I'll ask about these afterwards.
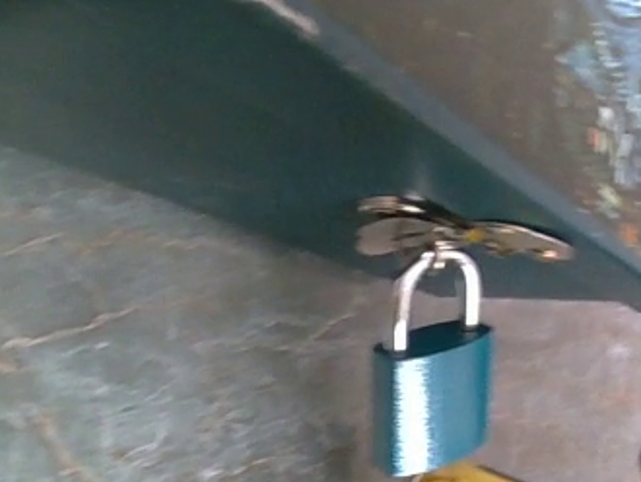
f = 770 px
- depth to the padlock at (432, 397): 133 mm
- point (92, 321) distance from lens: 152 mm
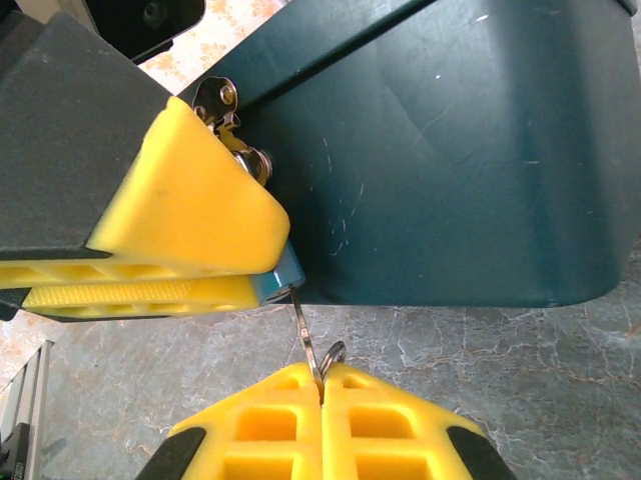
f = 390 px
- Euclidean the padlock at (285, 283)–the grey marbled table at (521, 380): 97 mm
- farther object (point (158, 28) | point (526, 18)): point (158, 28)
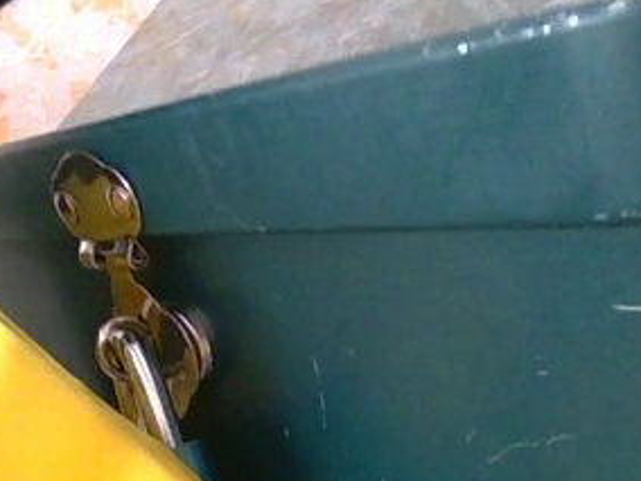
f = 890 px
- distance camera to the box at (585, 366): 71 mm
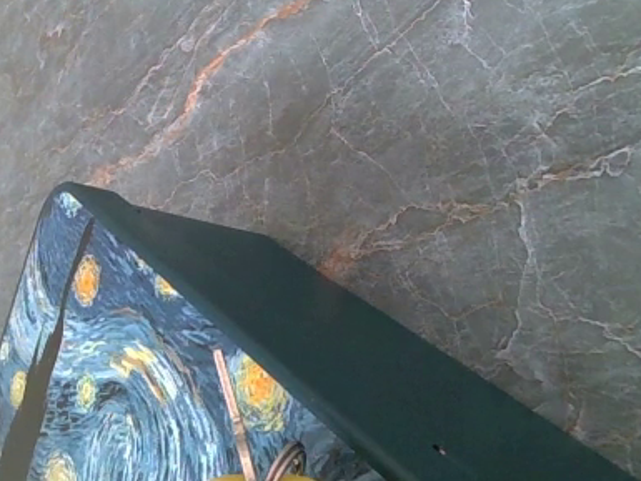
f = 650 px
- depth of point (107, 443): 140 mm
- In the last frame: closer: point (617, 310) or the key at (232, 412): the key at (232, 412)
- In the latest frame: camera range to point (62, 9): 386 mm
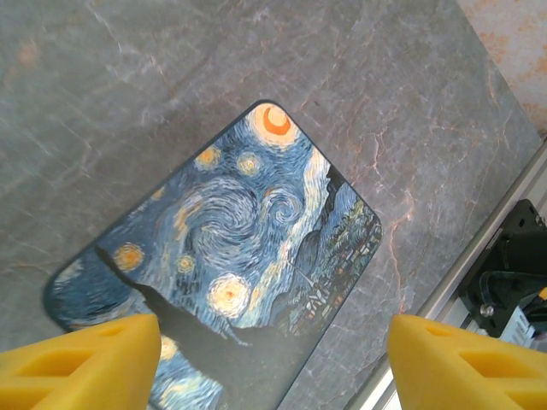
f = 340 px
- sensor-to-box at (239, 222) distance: 191 mm
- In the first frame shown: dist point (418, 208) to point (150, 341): 70 mm
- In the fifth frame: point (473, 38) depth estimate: 502 mm
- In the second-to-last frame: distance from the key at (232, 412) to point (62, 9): 350 mm
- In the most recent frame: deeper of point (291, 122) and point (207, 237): point (291, 122)
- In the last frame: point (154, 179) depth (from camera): 250 mm
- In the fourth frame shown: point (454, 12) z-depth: 190 mm
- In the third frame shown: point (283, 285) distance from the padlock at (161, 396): 23 mm
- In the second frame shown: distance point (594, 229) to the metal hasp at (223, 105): 90 mm
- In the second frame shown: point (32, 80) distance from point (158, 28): 89 mm
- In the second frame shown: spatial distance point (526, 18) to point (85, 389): 463 mm
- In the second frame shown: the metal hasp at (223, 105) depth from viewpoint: 105 mm
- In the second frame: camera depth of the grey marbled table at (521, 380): 137 mm
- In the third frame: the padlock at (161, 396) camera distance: 105 mm
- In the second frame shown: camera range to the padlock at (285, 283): 95 mm
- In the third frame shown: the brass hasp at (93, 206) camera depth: 114 mm
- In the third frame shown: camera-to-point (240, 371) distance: 108 mm
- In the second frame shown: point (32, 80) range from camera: 69 mm
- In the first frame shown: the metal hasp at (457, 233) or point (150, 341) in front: the metal hasp at (457, 233)
